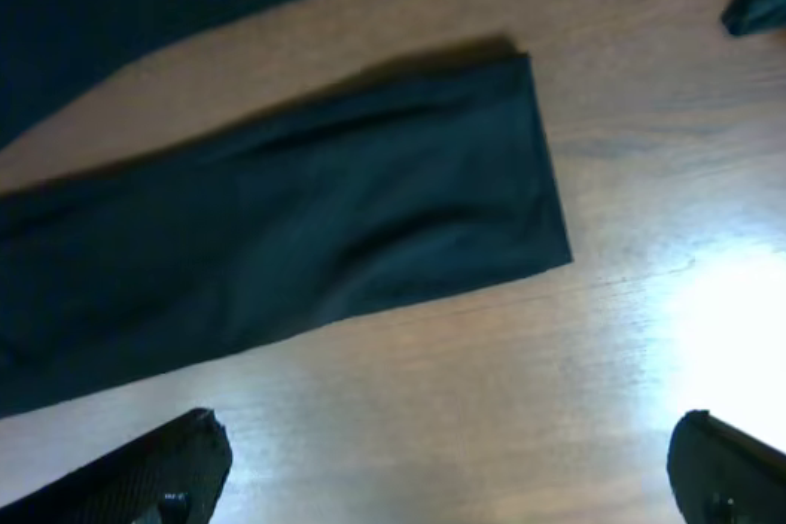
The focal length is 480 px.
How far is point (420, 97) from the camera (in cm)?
25.5
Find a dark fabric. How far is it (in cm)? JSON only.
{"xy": [363, 206], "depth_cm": 28.1}
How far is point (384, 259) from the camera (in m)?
0.288
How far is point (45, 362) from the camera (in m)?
0.334
